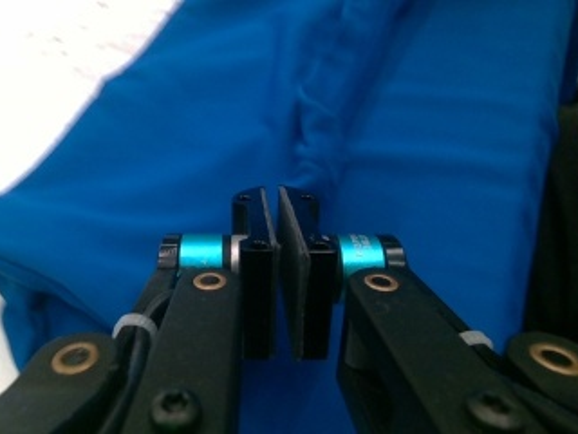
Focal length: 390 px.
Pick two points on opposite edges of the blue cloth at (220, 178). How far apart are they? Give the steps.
Physical size: about 20.2 cm
Endpoints: (14, 186), (545, 166)
Apparent size = sqrt((545 - 14)^2 + (186 - 166)^2) = 531 px
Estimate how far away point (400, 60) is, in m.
0.174
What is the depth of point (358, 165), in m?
0.144
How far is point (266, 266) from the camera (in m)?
0.082
